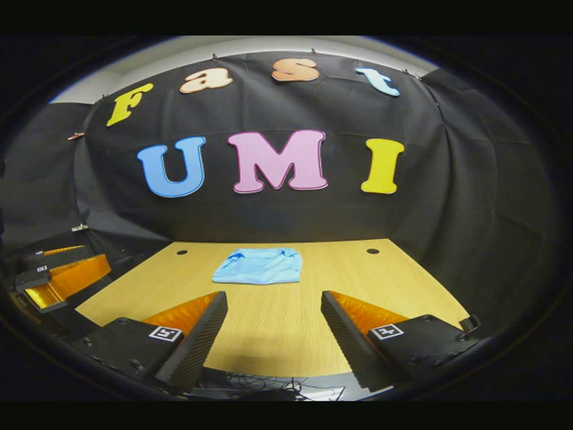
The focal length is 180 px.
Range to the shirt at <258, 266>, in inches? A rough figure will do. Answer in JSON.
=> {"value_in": 26}
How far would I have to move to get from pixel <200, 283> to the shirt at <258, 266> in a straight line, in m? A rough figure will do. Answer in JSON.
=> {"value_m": 0.24}
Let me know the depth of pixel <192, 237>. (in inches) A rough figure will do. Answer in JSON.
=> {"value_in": 33}
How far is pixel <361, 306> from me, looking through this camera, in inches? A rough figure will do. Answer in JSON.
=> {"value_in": 4}
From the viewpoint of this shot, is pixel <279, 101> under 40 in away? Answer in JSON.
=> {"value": true}
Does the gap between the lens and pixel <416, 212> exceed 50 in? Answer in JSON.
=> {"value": false}
